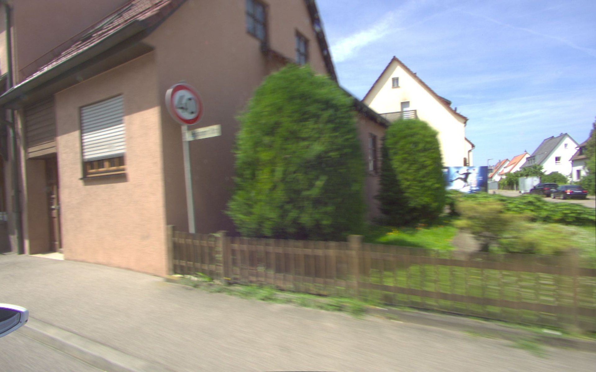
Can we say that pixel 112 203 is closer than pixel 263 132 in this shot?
No

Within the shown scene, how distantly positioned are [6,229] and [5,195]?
127cm

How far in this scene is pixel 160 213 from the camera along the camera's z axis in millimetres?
4688

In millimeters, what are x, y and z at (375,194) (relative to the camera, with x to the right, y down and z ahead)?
(2613, 104, 10293)

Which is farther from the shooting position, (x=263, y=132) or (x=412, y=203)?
(x=412, y=203)

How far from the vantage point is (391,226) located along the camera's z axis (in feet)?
28.5

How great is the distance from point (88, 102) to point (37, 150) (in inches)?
96.9

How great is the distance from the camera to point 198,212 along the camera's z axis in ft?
17.1

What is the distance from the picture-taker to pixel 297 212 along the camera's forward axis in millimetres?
4157

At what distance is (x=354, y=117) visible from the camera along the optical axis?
4.89 m

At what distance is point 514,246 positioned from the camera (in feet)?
16.0

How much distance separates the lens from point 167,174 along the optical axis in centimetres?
474

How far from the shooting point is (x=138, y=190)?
16.3 feet

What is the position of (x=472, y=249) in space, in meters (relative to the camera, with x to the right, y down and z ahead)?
(2.84, 0.90, 4.97)

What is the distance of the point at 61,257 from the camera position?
255 inches

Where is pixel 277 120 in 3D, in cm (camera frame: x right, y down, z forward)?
(-30, -95, 423)

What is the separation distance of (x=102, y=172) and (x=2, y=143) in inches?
211

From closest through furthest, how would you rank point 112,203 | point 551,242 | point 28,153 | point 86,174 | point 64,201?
point 551,242 → point 112,203 → point 86,174 → point 64,201 → point 28,153

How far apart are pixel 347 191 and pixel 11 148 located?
8414mm

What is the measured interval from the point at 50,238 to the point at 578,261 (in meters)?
11.0

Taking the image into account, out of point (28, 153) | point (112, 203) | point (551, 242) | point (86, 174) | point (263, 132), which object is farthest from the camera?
point (28, 153)

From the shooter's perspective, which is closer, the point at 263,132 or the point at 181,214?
the point at 263,132

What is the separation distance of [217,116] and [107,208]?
2.53 meters
